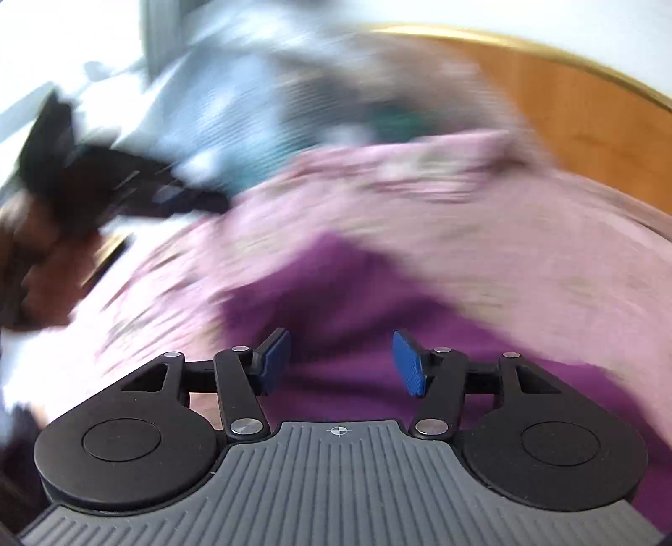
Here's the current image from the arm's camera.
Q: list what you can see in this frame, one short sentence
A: I can see a bed with a pink patterned sheet, a purple cloth, a wooden headboard, a pile of clear plastic, and a hand with a dark device at the left.
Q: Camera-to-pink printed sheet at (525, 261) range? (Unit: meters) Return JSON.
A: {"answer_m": 0.259}
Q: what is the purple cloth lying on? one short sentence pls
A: The purple cloth is lying on the pink patterned bed sheet.
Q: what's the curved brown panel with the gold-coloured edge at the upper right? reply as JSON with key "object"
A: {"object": "headboard"}
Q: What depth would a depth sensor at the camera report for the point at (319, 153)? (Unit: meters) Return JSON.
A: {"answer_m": 0.417}
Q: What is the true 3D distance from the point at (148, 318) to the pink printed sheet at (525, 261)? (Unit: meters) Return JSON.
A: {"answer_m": 0.350}
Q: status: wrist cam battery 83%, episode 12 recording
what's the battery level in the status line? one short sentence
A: The wrist cam battery is at 83%.
